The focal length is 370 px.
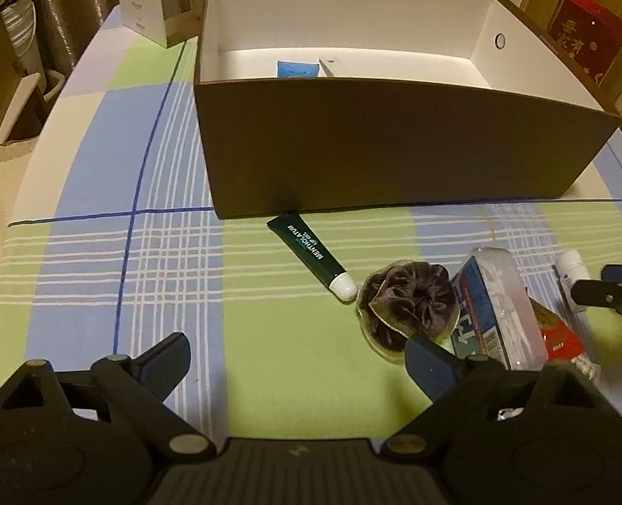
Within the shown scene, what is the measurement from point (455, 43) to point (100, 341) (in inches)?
19.99

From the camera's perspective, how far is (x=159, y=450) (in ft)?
0.19

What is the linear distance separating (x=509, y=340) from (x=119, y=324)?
0.24 meters

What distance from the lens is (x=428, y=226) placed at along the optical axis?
0.28 metres

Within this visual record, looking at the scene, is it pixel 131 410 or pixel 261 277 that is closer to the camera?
pixel 131 410

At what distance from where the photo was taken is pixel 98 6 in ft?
3.34

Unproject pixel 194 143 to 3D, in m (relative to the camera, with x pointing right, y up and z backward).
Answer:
(-0.102, 0.095, -0.305)

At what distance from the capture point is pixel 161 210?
10.54 inches

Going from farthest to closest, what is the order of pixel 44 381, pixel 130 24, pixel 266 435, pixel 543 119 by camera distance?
pixel 130 24 > pixel 543 119 > pixel 266 435 > pixel 44 381

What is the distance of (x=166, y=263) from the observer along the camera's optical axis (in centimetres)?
24.6

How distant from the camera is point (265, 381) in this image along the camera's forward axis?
212mm

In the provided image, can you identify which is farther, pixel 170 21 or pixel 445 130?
pixel 170 21

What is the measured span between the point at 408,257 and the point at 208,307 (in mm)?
147

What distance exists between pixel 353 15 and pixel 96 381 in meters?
0.43

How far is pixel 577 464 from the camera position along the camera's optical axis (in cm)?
4.5

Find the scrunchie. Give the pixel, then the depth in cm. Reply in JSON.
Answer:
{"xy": [408, 302], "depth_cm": 21.1}

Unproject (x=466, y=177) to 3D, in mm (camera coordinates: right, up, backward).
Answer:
(121, 58, -267)

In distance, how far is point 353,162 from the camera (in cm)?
23.7
